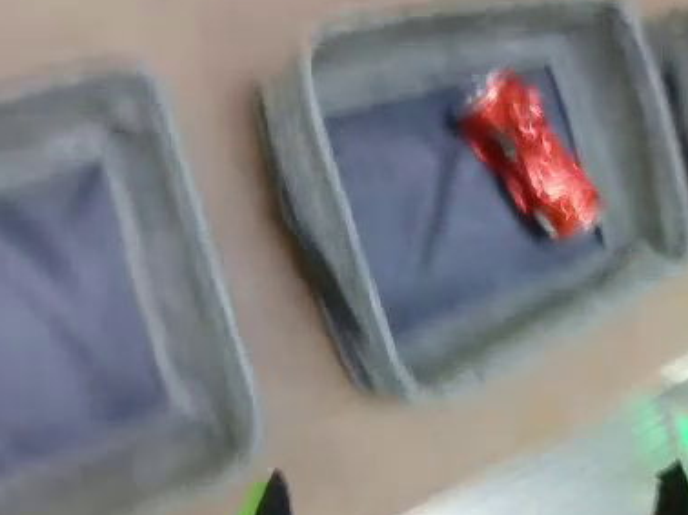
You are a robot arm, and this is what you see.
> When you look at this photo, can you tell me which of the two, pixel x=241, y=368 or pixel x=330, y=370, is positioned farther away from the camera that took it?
Pixel x=330, y=370
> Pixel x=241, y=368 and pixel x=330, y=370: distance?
4.2 inches
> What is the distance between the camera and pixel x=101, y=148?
15.1 inches
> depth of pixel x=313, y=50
14.3 inches
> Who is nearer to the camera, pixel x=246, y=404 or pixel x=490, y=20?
Pixel x=246, y=404
